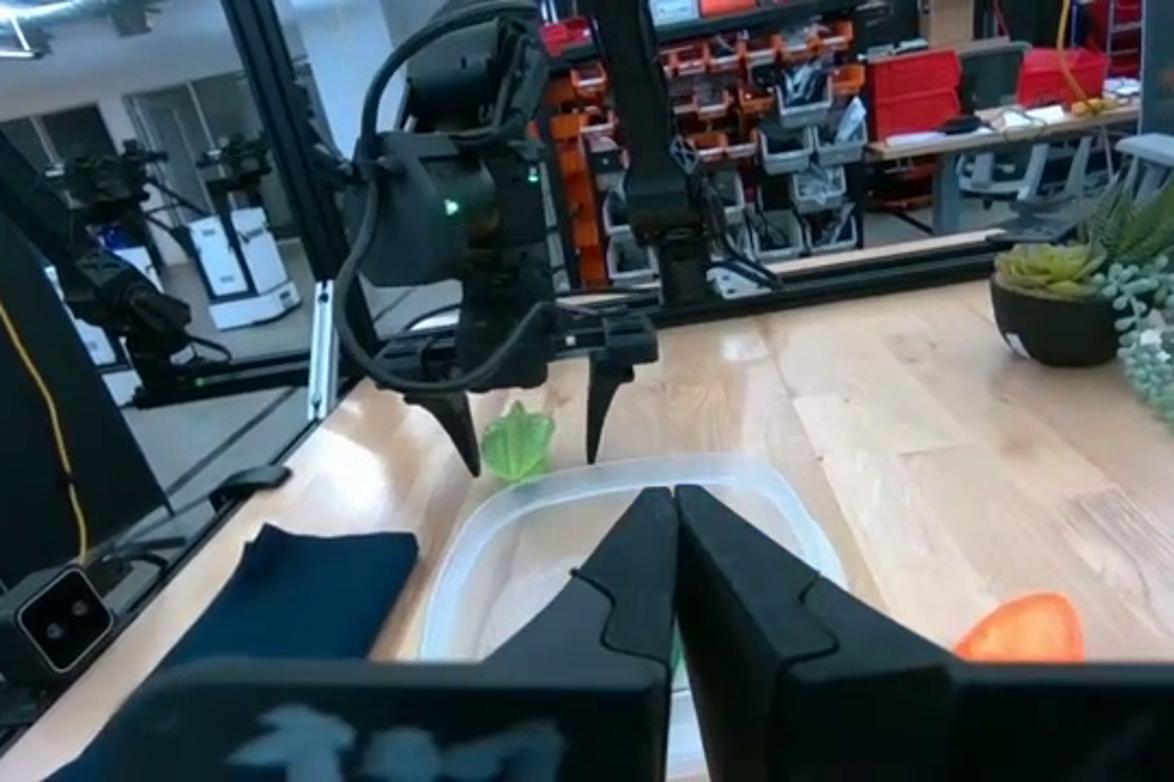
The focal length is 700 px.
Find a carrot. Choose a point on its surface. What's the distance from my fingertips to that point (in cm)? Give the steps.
Where the fingertips would meet: pixel (669, 513), depth ≈ 10.9 cm
Carrot: pixel (1029, 631), depth ≈ 25.1 cm
Forward = object depth - fingertip depth = 25.1 - 10.9 = 14.2 cm
Right of the fingertips ≈ 14.4 cm
Down from the fingertips ≈ 6.7 cm
Total distance = √(forward² + right² + down²) = √(14.2² + 14.4² + 6.7²) = 21.3 cm
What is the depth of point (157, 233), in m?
3.568
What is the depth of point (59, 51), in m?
4.071
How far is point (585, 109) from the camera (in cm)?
230.5
